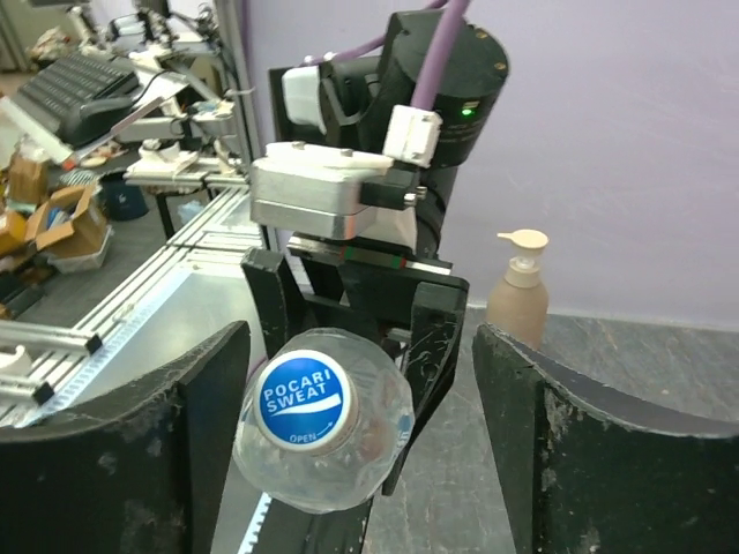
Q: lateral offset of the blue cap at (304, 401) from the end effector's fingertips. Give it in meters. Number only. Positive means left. 0.017
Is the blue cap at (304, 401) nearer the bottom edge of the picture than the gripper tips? yes
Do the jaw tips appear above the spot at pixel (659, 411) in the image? yes
